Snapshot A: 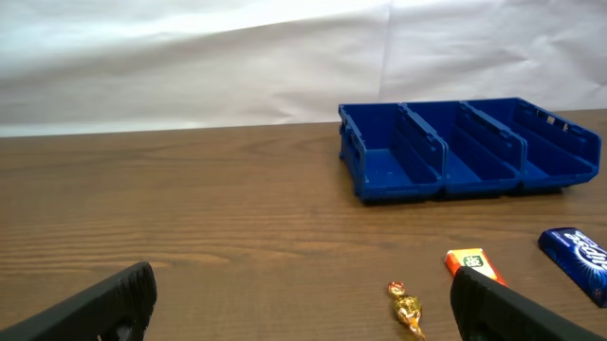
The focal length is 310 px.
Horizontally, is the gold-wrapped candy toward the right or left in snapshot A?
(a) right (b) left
(a) right
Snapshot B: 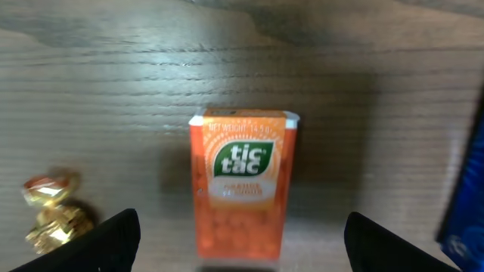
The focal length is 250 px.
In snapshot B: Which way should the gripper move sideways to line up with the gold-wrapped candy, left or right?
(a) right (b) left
(b) left
